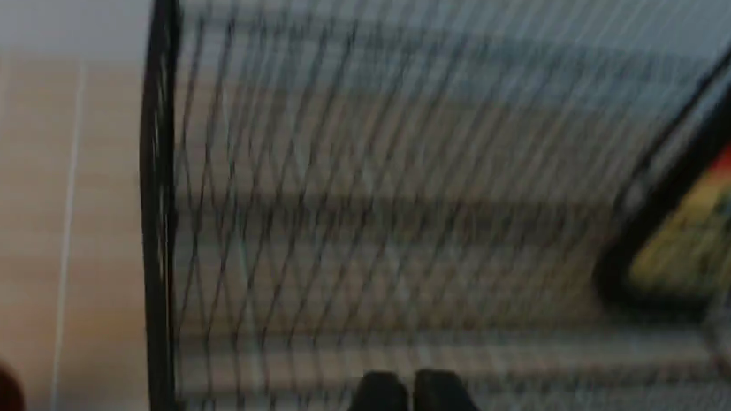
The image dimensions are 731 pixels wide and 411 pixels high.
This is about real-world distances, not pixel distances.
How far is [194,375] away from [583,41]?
0.412m

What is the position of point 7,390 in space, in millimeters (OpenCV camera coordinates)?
(-110, 57, 250)

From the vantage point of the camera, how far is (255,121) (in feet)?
1.705

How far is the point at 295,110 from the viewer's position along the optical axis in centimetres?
53.7

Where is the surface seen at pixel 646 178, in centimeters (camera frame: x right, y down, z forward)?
(20.4, -2.0, 57.5)

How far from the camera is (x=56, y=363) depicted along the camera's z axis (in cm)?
37.6

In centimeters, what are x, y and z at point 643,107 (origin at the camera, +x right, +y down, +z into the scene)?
(22.1, -7.8, 63.1)

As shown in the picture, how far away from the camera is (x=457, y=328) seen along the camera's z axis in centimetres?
44.1

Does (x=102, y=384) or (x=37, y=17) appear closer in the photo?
(x=102, y=384)

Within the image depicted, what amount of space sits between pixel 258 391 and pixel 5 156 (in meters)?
0.200

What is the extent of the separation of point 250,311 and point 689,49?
44.3 centimetres

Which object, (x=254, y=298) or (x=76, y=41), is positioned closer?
(x=254, y=298)

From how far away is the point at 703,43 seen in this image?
2.134 feet

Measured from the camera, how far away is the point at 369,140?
0.532 m

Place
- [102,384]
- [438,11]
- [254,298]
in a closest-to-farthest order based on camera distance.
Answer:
[102,384]
[254,298]
[438,11]

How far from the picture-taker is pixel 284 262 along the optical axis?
444mm

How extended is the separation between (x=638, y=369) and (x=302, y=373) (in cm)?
19.4

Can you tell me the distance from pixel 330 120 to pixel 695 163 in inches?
9.52

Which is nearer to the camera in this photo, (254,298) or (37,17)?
(254,298)

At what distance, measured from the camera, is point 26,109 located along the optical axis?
1.592 ft

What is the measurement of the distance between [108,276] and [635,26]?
445 millimetres

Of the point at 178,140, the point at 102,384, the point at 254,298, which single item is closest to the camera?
the point at 102,384

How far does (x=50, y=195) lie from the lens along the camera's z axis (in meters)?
0.443
